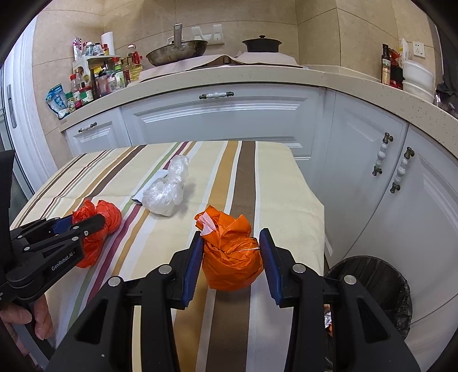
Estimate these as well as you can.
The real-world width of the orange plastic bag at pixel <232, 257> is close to 3.4 centimetres.
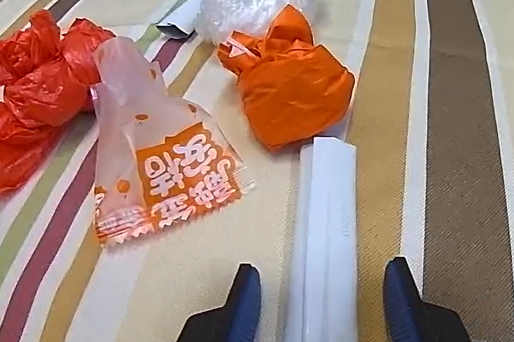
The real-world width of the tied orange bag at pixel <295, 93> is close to 3.6 centimetres.
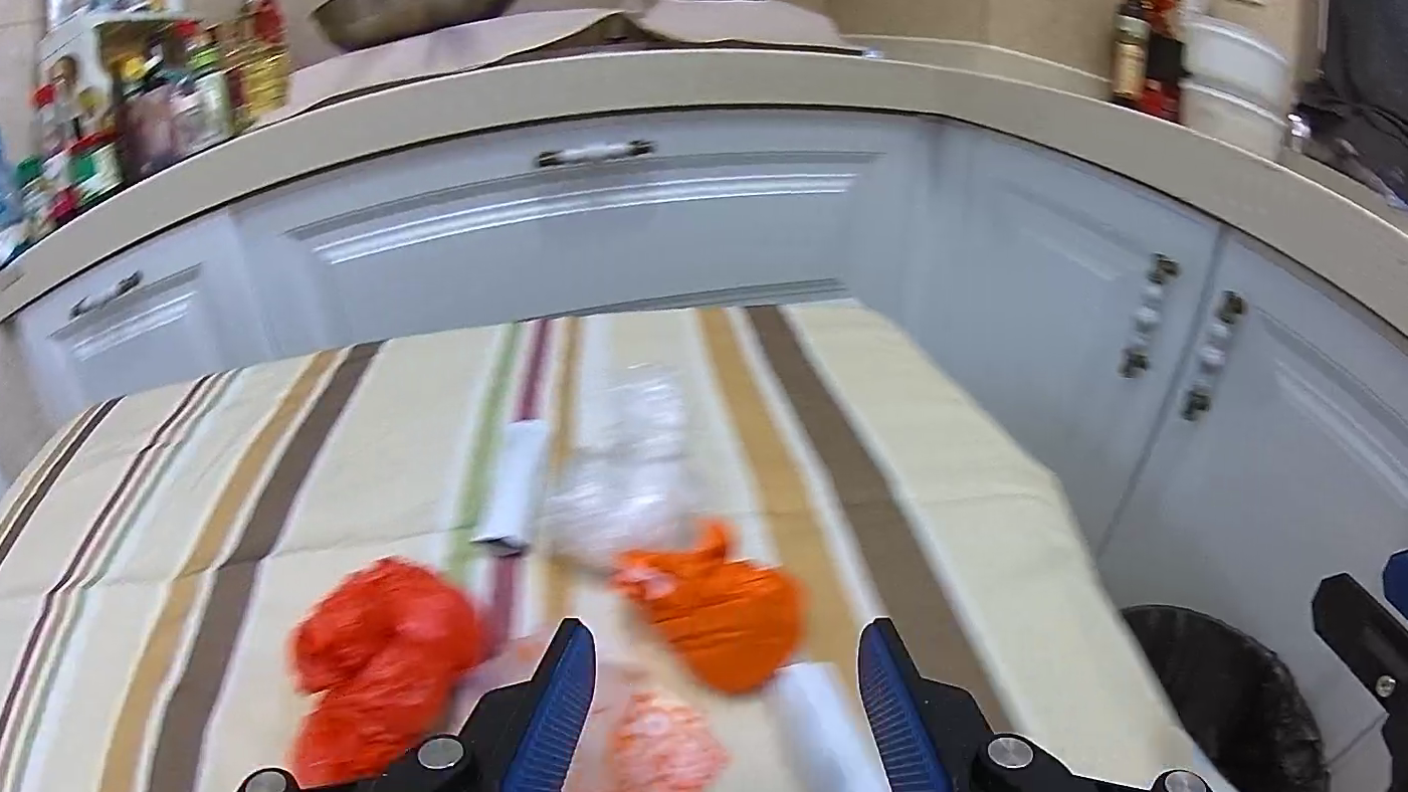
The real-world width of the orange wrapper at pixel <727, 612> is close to 4.8 centimetres.
